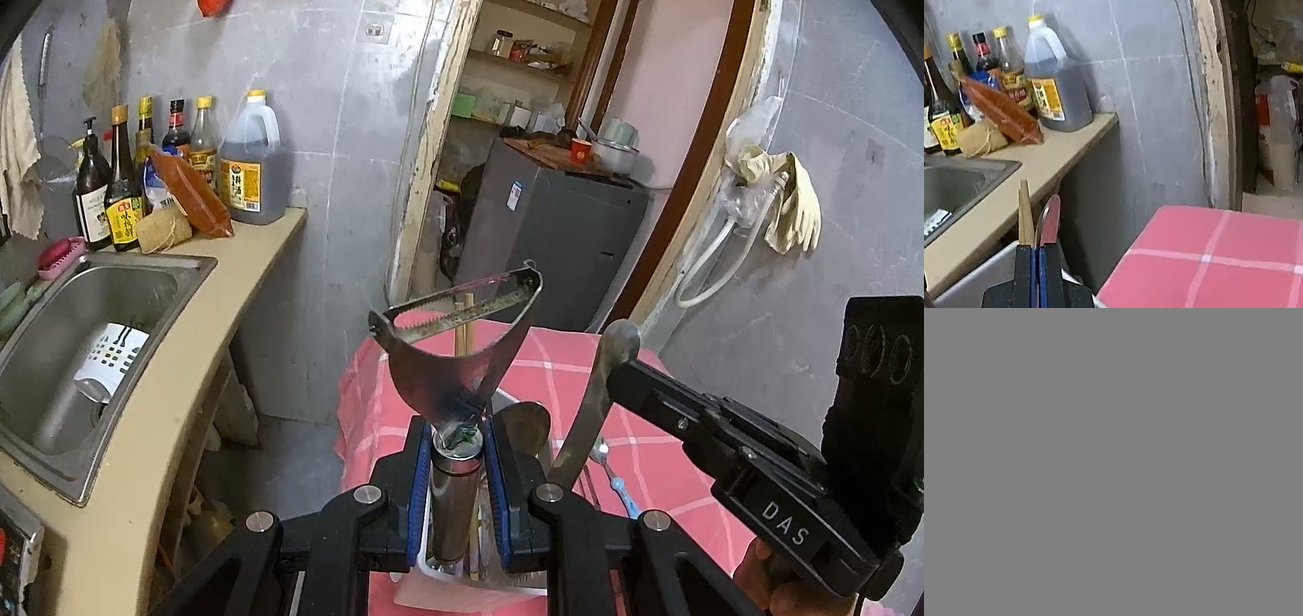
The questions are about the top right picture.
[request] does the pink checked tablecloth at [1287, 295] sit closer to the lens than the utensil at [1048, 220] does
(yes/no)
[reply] No.
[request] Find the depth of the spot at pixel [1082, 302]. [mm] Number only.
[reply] 89
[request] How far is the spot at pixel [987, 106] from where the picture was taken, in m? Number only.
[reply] 0.667
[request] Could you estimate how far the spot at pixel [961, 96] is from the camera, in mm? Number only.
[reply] 757
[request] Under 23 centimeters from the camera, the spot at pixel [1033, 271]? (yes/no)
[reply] Yes.
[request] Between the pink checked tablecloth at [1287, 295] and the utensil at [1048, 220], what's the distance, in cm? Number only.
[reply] 28.4
